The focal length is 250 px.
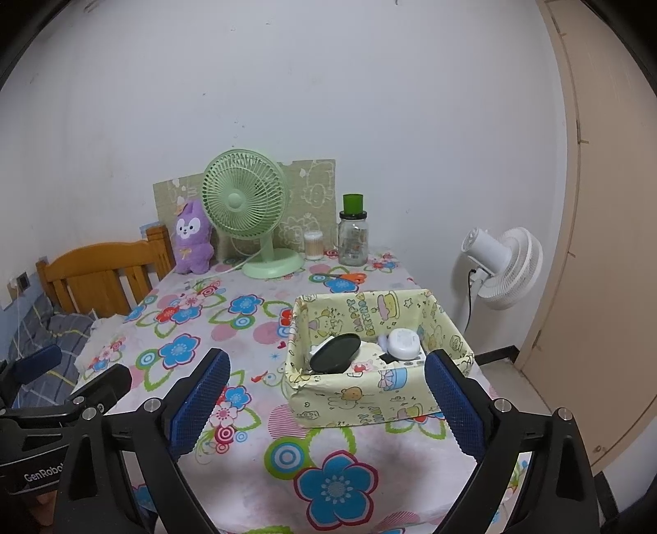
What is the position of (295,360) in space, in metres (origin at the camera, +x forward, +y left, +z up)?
(0.247, 0.032, -0.080)

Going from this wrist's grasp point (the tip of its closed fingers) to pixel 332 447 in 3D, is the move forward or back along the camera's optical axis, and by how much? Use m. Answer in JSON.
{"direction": "forward", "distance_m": 0.110}

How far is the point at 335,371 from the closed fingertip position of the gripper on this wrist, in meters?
0.157

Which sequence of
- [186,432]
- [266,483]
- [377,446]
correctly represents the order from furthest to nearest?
1. [377,446]
2. [266,483]
3. [186,432]

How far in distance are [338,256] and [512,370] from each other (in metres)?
1.226

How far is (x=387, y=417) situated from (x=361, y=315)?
0.497 ft

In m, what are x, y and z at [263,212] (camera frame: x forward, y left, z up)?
(0.518, 0.137, 0.146)

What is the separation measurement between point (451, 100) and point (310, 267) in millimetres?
707

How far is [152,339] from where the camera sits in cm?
40.4

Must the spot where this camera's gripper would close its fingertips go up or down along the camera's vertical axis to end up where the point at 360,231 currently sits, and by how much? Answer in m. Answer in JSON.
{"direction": "up", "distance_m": 0.163}

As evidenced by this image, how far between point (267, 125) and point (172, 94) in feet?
1.145

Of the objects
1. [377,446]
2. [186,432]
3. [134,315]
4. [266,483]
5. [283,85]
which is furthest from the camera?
[283,85]

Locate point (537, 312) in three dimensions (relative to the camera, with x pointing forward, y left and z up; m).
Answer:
(0.949, -1.073, -0.160)

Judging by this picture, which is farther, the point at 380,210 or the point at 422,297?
the point at 380,210

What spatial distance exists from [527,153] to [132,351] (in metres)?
1.348

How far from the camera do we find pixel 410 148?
26.20 inches

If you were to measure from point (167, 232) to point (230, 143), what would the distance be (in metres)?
0.355

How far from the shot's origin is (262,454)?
0.229m

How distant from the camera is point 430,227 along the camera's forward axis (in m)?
0.783

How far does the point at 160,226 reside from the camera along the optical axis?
67.4cm

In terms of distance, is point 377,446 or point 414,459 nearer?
point 414,459

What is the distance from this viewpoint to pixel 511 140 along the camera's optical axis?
0.640 metres

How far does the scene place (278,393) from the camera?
313 millimetres

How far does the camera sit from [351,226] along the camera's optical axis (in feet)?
2.064

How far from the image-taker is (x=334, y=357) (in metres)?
0.286

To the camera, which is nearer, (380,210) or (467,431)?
(467,431)

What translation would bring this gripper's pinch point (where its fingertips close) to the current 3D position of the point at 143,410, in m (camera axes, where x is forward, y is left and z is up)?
(-0.068, 0.063, -0.007)
